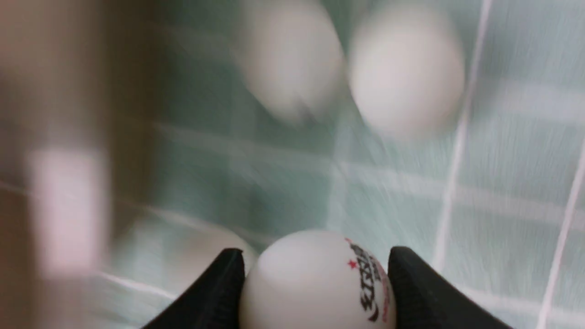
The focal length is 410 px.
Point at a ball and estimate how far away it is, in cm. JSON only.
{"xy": [317, 287], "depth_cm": 9.2}
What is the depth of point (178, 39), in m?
0.20
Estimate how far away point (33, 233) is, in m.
0.24
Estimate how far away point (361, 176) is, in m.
0.20
